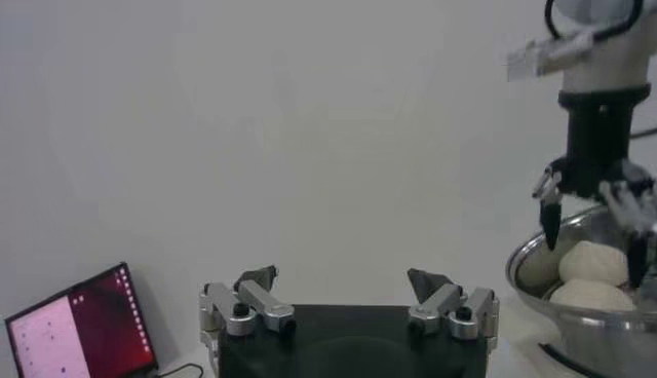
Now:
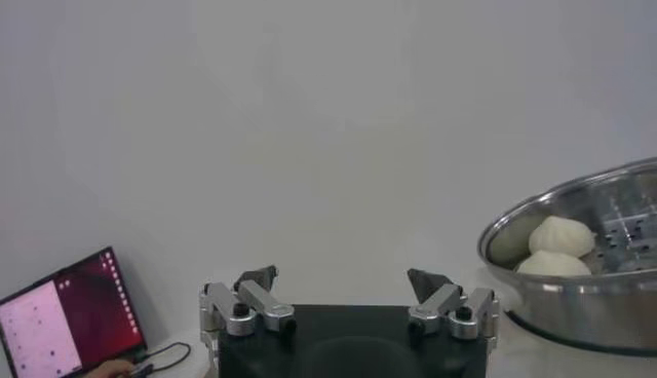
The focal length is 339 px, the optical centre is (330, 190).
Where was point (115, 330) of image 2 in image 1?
[127, 348]
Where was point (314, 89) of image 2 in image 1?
[332, 108]
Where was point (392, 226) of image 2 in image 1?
[411, 247]
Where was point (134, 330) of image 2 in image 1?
[146, 348]
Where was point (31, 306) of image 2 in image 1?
[44, 321]
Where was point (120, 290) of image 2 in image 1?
[133, 307]
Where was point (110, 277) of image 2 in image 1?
[124, 294]
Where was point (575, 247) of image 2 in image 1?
[611, 275]
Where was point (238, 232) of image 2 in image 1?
[253, 251]
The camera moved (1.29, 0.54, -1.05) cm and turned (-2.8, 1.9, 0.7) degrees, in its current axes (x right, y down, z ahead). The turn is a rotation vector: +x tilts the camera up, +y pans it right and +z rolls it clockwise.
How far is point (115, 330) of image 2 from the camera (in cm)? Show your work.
Match in image 1: (127, 348)
Lens distortion: small
Without the rotation = (127, 348) rotated by (2.8, -1.9, -0.7) degrees = (118, 334)
Shift in y = 334 - 330 = 4 px, too small to triangulate
Estimated depth: about 78.5 cm
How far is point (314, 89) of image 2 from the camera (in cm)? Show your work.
Match in image 1: (332, 108)
Lens distortion: small
Without the rotation = (332, 108) rotated by (2.8, -1.9, -0.7) degrees = (320, 90)
Shift in x = 320 - 314 = 6 px, too small to triangulate
Estimated depth: about 72.2 cm
